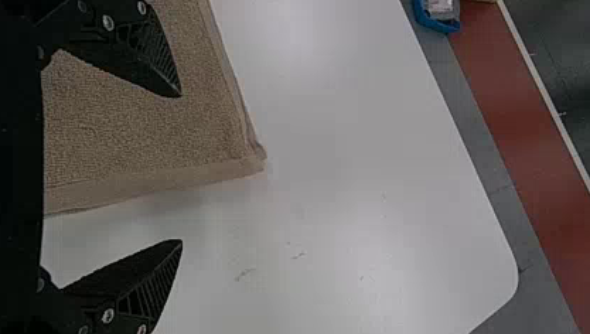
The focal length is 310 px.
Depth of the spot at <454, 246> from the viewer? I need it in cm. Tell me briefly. From where the picture was taken, the spot at <454, 246> is about 33.9 centimetres away.
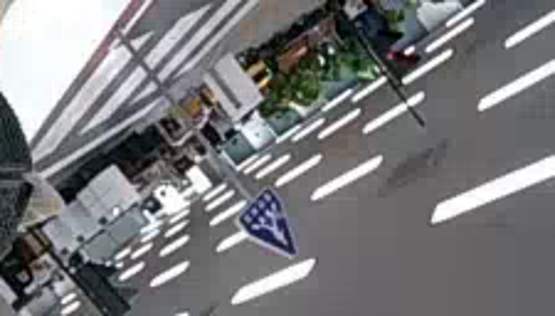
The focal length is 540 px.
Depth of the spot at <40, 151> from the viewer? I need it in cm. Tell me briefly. From where the picture was taken, the spot at <40, 151> is about 539.0 centimetres away.
